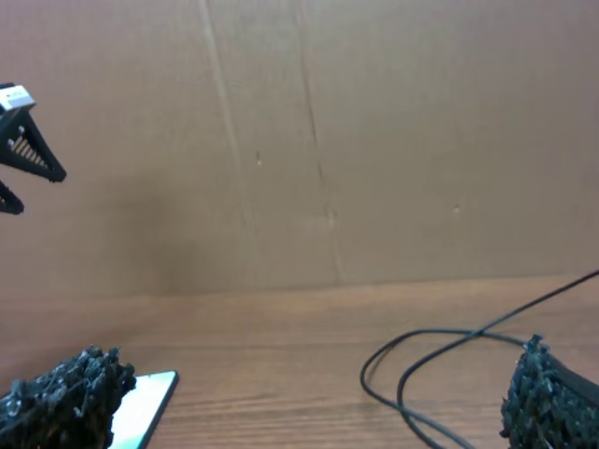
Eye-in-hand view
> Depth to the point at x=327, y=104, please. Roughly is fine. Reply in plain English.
The point at x=327, y=104 is at a depth of 600 millimeters.
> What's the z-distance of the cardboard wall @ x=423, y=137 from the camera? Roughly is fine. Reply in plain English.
In this image, the depth of the cardboard wall @ x=423, y=137 is roughly 575 millimeters.
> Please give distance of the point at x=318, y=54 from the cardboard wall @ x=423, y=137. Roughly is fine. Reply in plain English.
The cardboard wall @ x=423, y=137 lies at a distance from the point at x=318, y=54 of about 193 millimeters.
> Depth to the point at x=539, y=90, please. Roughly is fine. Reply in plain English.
Relative to the camera, the point at x=539, y=90 sits at a depth of 514 millimeters.
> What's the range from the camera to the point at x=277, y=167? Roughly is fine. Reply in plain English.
Measured from the camera, the point at x=277, y=167 is 654 millimeters away.
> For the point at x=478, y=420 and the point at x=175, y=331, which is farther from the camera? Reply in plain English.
Depth comparison of the point at x=478, y=420 and the point at x=175, y=331: the farther is the point at x=175, y=331.
